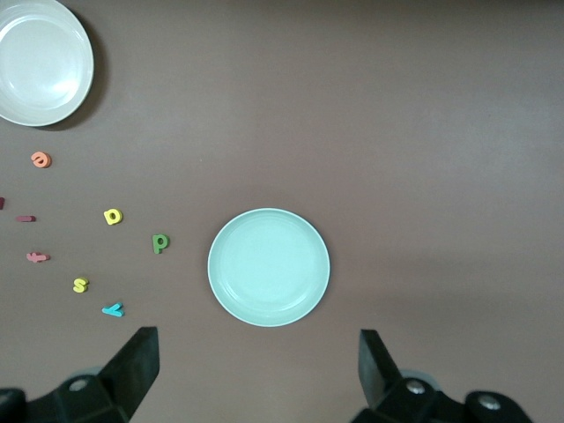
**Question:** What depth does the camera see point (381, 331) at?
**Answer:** 58.6 cm

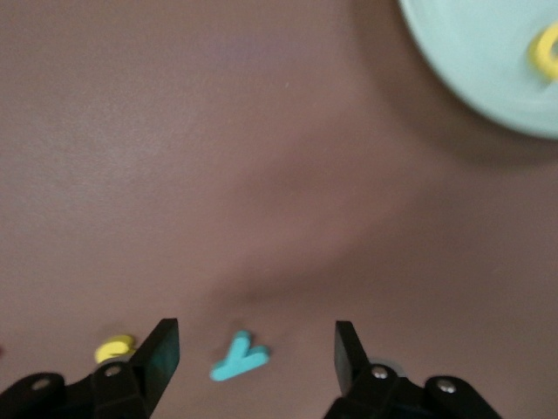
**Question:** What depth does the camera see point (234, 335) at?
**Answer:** 20.5 cm

